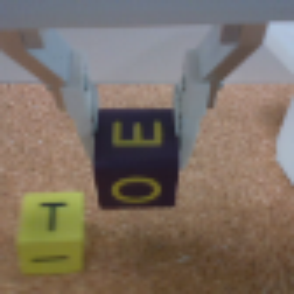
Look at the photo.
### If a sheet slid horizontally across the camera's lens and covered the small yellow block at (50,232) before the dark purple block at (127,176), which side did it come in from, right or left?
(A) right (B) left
B

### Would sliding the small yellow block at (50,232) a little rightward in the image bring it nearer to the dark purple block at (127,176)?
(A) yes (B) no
A

